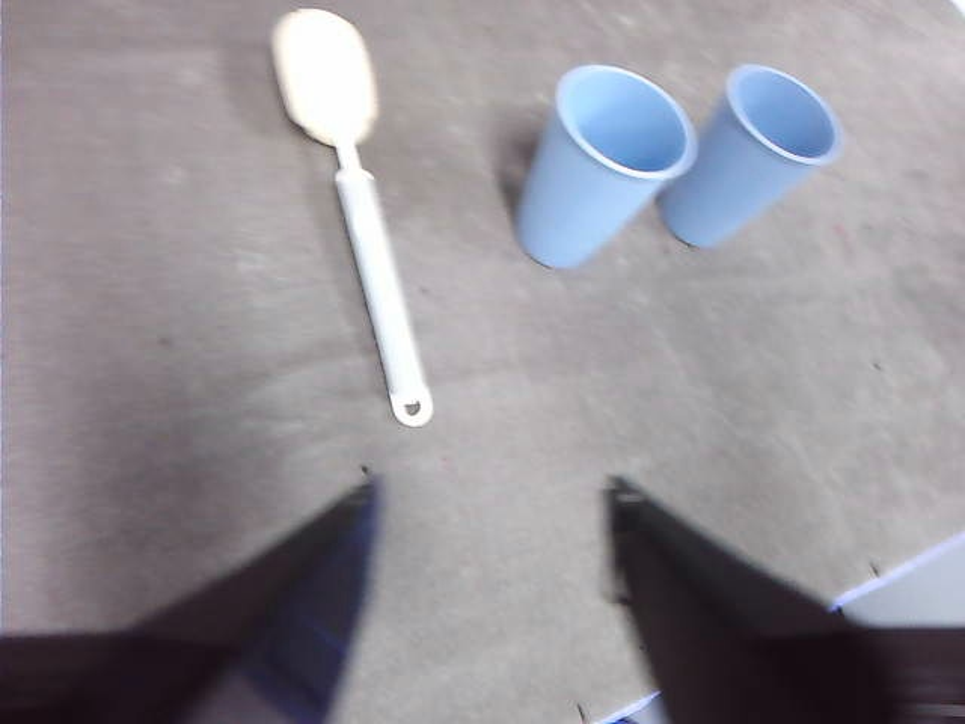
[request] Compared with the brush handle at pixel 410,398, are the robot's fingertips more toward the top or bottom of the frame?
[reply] bottom
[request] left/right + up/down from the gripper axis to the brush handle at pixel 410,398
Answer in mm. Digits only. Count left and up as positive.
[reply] [46, -78]
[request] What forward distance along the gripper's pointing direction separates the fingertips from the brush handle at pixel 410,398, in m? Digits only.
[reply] 0.230
